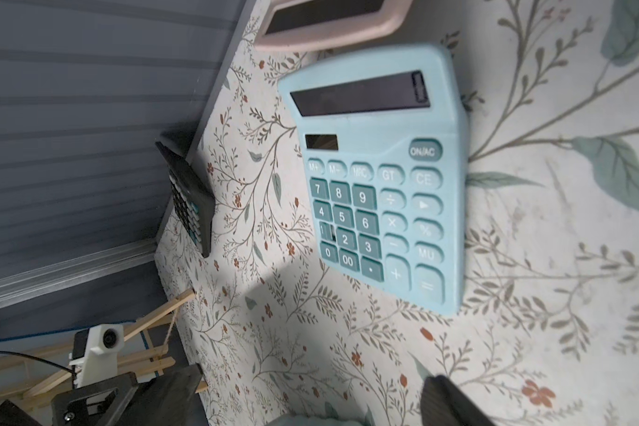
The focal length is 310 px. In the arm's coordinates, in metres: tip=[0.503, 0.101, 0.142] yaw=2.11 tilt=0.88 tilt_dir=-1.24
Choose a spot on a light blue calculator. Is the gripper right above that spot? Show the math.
Light blue calculator: pixel (381, 181)
Spot straight below the gripper: (487, 263)
Error right in the image ≈ -0.058 m
Error up in the image ≈ 0.038 m
Image right, in the arm's axes = (cos(yaw), sin(yaw)) = (cos(2.11), sin(2.11)) = (-0.513, 0.858)
Image up, in the arm's axes = (-sin(yaw), cos(yaw)) = (-0.858, -0.513)
Move = error right × image right + error up × image up = -0.058 × (-0.513, 0.858) + 0.038 × (-0.858, -0.513) = (-0.003, -0.069) m
Goal = tip + move = (0.503, 0.101) + (-0.003, -0.069) = (0.500, 0.032) m
Length of the move = √((-0.003)² + (-0.069)²) = 0.069 m
Lined up (within 0.02 m)? 0.069 ≥ 0.02, so no
